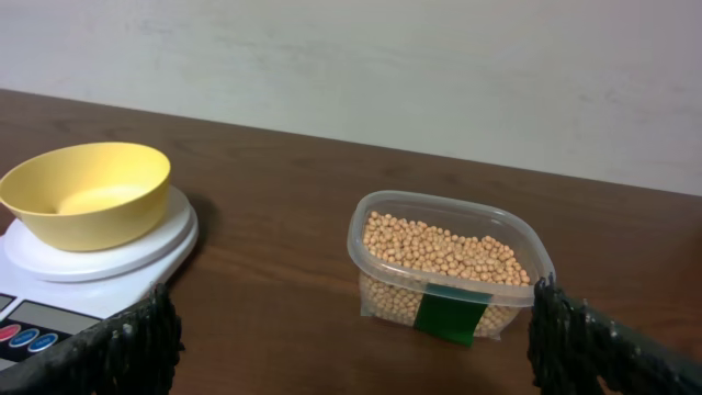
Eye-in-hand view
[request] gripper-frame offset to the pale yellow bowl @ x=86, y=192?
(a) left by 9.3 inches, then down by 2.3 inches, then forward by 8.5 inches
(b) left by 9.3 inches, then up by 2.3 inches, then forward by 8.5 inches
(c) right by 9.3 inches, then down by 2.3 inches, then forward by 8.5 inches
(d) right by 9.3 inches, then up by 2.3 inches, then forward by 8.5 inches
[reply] a
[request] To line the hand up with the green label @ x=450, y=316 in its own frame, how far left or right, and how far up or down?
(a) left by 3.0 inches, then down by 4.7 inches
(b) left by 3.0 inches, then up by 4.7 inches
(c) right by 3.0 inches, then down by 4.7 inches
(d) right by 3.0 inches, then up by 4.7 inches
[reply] c
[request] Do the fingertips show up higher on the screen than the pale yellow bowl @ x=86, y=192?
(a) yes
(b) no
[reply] b
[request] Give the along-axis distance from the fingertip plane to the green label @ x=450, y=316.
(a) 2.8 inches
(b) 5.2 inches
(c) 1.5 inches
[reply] b
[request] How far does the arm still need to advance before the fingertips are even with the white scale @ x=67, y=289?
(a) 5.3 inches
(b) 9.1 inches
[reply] a
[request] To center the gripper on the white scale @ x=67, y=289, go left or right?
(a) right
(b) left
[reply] b
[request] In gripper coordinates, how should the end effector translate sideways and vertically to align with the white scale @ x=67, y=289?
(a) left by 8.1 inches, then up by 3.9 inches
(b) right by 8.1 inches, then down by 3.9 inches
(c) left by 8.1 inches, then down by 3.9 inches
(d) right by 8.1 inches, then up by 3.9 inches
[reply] c
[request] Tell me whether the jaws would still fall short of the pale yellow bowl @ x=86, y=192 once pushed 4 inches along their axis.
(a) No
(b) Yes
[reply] b
